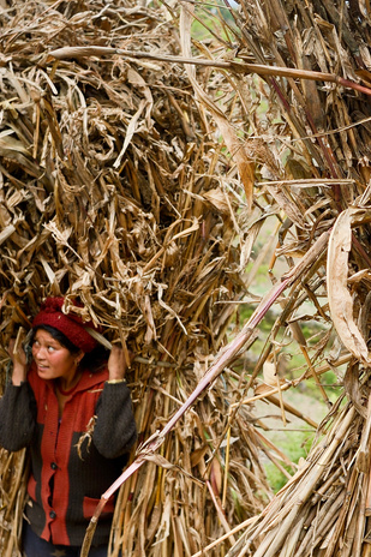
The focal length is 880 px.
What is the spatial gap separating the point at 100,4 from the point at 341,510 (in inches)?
72.7

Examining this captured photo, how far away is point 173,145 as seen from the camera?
286cm

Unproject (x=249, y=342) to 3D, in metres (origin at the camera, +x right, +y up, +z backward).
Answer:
(0.15, -0.15, -2.02)

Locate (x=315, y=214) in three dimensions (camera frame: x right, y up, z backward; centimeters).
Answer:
(31, 16, -212)

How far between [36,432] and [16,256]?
22.7 inches

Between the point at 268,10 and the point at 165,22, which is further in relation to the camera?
the point at 165,22

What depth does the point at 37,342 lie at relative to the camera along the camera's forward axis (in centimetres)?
271

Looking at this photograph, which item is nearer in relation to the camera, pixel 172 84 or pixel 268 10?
pixel 268 10

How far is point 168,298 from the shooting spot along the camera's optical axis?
2.76 meters

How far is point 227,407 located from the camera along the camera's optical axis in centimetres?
295

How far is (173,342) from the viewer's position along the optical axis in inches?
111

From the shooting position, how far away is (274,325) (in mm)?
2061

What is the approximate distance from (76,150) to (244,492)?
4.18 ft

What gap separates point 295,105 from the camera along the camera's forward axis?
6.58 ft

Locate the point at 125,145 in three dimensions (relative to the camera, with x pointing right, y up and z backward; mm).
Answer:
(-170, 380, -2561)

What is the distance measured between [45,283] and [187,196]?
0.53m

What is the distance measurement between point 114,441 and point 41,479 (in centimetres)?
32

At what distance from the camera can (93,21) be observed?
9.54 feet

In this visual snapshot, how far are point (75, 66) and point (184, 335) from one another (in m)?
0.91

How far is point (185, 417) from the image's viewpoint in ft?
9.21

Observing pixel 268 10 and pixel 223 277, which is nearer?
pixel 268 10
